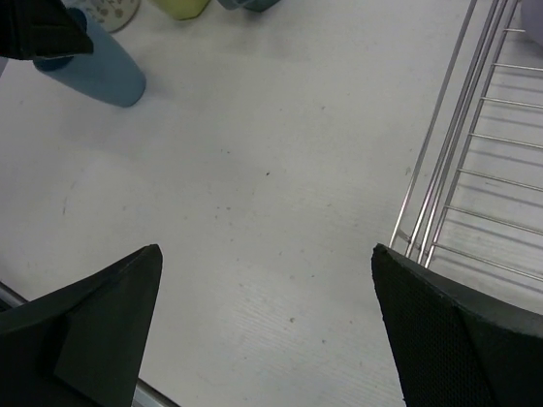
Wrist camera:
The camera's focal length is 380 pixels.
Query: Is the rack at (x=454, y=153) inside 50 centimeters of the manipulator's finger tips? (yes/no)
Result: Yes
